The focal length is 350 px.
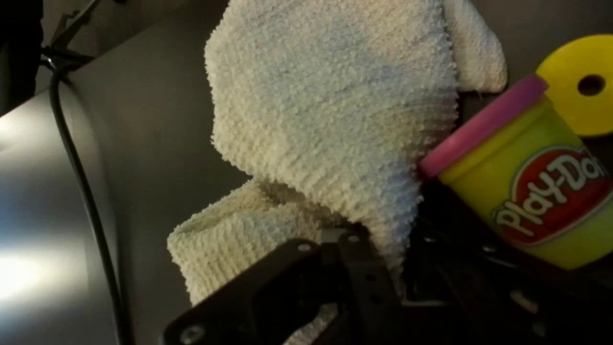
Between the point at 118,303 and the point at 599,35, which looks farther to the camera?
the point at 118,303

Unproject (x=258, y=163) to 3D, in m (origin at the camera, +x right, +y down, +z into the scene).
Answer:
(-0.021, -0.005, 0.149)

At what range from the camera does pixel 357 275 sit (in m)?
0.095

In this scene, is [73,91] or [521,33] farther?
[73,91]

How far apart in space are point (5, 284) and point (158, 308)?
37.5cm

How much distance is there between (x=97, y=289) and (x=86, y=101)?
189 millimetres

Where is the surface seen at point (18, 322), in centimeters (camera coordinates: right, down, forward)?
(-39.8, 20.4, 48.3)

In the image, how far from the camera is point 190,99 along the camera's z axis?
257 mm

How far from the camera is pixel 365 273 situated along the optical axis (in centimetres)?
9.6

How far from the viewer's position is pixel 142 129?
0.295 metres

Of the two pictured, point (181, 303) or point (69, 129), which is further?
point (69, 129)

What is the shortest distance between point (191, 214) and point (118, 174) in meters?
0.106

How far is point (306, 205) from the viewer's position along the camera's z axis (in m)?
0.149

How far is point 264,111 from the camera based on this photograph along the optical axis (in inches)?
5.88

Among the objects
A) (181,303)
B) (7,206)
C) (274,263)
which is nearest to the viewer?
(274,263)

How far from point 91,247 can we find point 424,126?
356 mm

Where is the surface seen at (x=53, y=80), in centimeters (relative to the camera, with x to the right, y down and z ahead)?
(-26.7, -9.9, 36.9)

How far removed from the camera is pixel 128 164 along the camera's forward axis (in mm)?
311

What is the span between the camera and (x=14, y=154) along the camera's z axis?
18.26 inches

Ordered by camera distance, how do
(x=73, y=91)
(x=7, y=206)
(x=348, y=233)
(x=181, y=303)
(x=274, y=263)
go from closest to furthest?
(x=274, y=263), (x=348, y=233), (x=181, y=303), (x=73, y=91), (x=7, y=206)

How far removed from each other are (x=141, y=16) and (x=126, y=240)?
5.127ft

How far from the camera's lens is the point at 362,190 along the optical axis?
0.130 metres

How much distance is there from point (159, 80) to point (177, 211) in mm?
105
